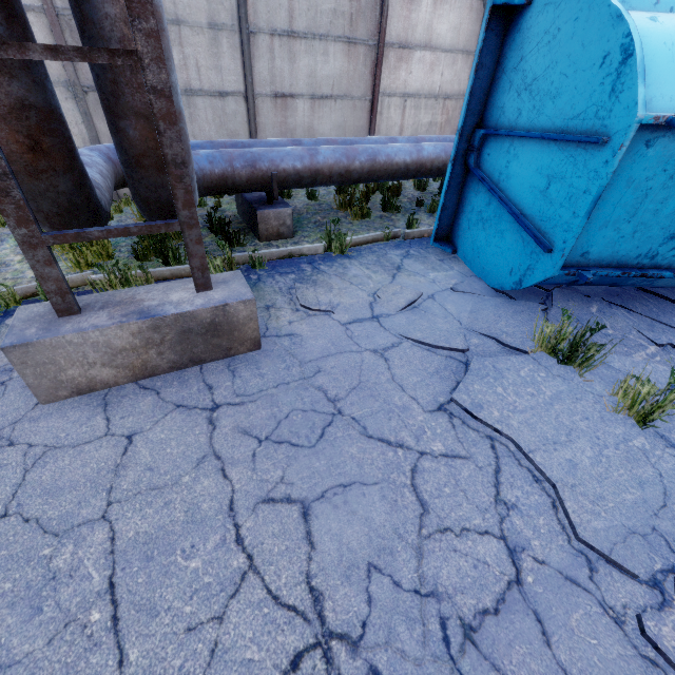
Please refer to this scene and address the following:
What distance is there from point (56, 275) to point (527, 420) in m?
3.66

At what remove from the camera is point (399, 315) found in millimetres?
3877

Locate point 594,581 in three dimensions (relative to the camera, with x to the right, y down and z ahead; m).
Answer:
(1.40, 1.33, 1.84)

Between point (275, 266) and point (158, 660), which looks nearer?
point (158, 660)

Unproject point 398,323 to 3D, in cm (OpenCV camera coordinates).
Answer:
(67, -16, 376)

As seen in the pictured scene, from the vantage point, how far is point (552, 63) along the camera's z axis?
3205 millimetres

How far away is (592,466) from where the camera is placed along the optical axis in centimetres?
236

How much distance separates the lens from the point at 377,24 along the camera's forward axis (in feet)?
22.8

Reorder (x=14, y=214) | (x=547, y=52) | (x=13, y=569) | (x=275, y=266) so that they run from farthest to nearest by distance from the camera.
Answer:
(x=275, y=266) → (x=547, y=52) → (x=14, y=214) → (x=13, y=569)

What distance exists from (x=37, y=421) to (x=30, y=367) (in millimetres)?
423

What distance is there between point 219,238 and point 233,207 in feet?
7.12

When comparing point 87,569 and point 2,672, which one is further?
point 87,569

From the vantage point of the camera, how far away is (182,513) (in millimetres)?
2045

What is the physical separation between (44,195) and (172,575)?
2827mm

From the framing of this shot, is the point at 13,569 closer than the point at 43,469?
Yes

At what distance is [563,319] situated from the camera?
10.2 ft

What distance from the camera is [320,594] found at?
5.73ft

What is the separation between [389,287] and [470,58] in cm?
791

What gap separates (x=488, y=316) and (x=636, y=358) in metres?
1.44

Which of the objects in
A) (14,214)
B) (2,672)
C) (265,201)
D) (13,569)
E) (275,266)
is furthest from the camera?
(265,201)

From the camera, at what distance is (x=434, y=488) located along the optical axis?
2227mm

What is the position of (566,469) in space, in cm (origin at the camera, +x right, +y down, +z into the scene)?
(157, 91, 231)

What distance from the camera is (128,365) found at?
9.09 feet
